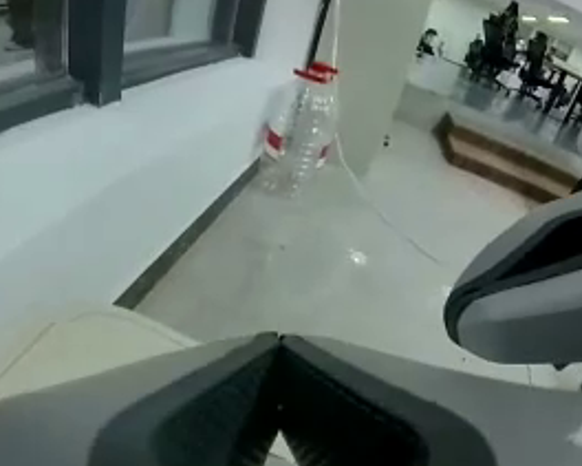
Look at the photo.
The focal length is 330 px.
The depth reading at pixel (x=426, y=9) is 1093mm.
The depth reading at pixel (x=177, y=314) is 790mm.
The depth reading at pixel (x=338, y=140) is 1478mm.
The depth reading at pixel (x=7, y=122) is 504mm.
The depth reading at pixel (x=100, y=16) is 551mm.
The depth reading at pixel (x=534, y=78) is 4124mm.
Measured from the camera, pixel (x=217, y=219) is 1078mm away.
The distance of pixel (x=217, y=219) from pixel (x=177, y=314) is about 379mm.
